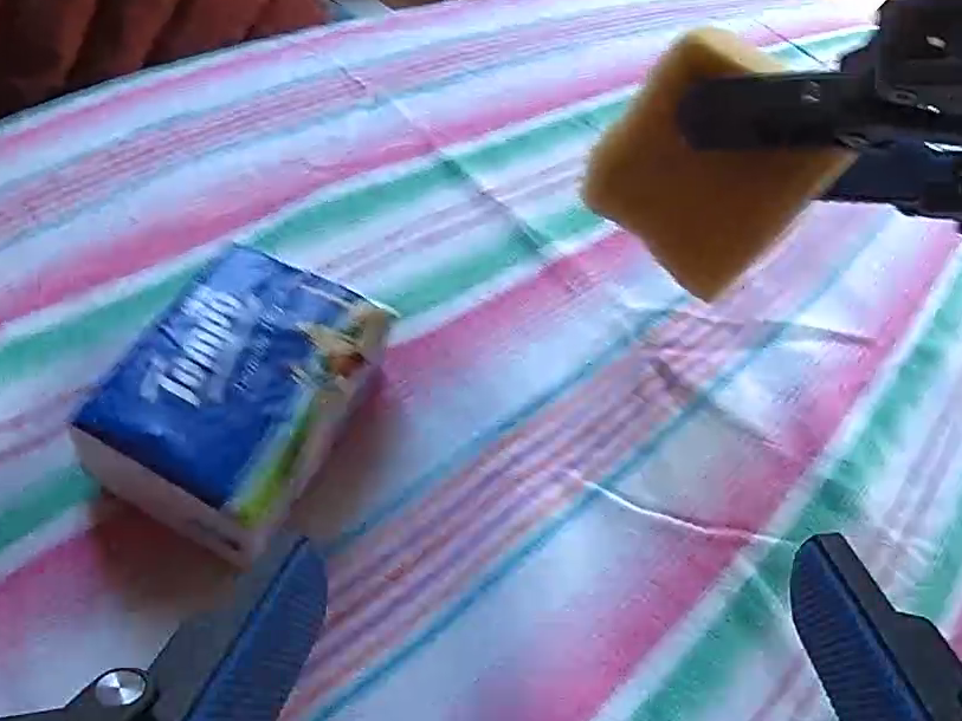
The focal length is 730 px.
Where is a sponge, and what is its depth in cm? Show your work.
Location: (708, 210)
Opposite edges: (637, 96), (788, 225)
Span in the image = sqrt((788 - 637)**2 + (225 - 96)**2) = 199 px
Physical span ~ 5.1 cm
Distance = focal length * physical span / span in the image = 730 * 5.1 / 199 = 18.7 cm
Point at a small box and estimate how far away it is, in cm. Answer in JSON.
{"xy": [228, 402], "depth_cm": 15.2}
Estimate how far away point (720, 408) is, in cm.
22.5
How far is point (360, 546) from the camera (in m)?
0.16
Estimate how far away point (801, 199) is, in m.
0.17
